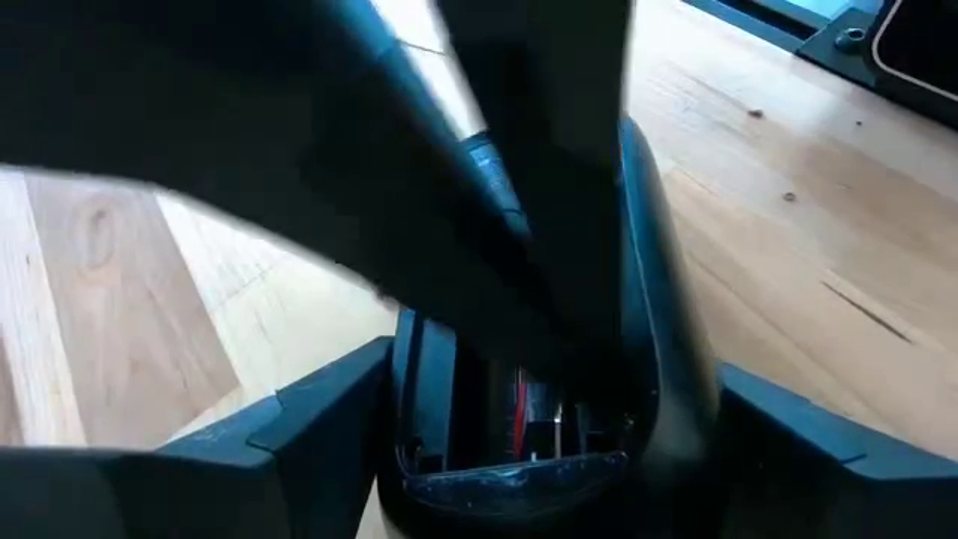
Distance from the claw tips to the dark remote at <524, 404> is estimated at 1 inch.
